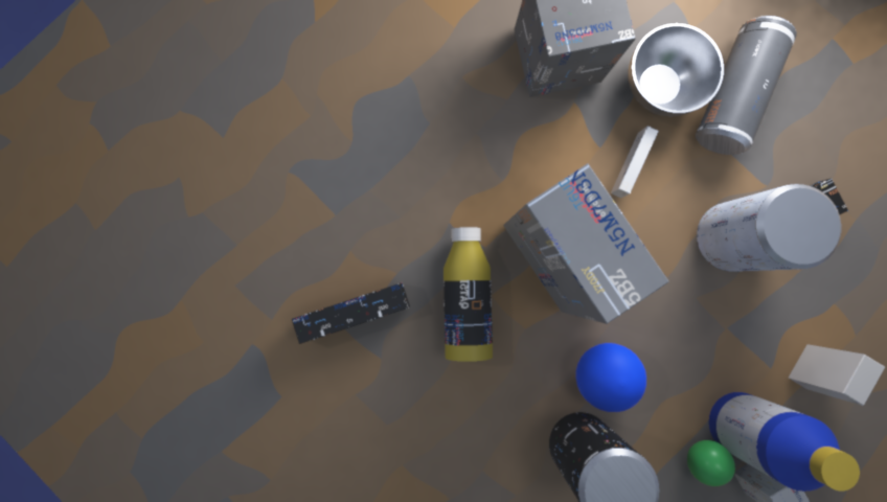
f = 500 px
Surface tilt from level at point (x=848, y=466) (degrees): 0
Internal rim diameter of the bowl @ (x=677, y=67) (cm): 8.8
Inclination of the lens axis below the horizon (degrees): 87
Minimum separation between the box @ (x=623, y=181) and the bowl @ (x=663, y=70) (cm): 1.5
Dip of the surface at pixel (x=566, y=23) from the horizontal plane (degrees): 0
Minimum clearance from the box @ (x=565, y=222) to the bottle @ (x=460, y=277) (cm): 2.7
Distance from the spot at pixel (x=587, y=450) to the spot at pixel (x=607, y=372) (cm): 7.6
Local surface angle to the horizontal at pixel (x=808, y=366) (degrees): 90
